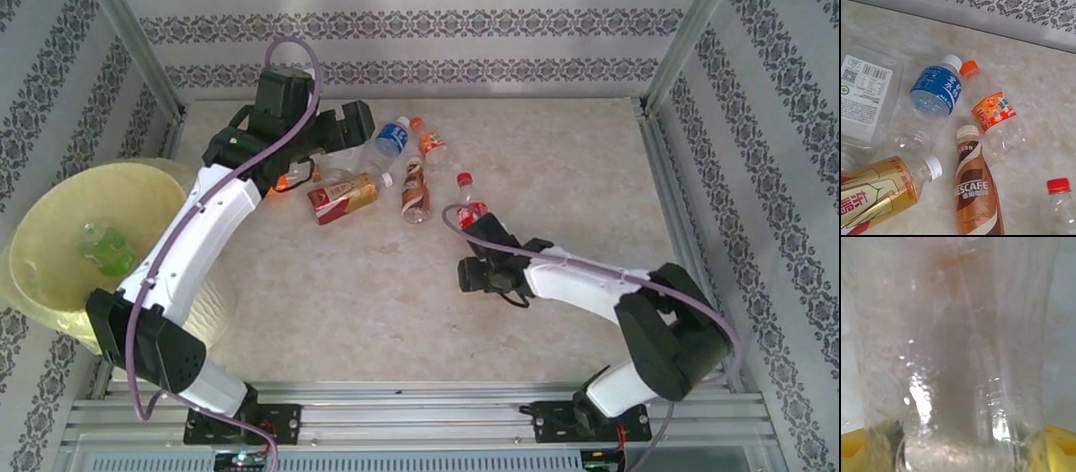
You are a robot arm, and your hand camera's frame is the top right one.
**Can you confirm the jaws are lined up with the blue-label bottle at x=934, y=88 to within 0.03 m?**
No

**How far to go forward till I'm level with the orange-label bottle at x=993, y=113, in m?**
0.314 m

**is the gold-and-red bottle at x=856, y=198 left of the jaws**
Yes

**How far is the orange-label bottle at x=993, y=113 laterally from where the fingertips are, in m?**
Right by 0.025 m

**Estimate how much forward motion is left before the fingertips draw even with the gold-and-red bottle at x=856, y=198. (in m)**
0.162 m

**how far r the fingers from the brown nescafe bottle at x=977, y=198
(in m)**
0.271 m

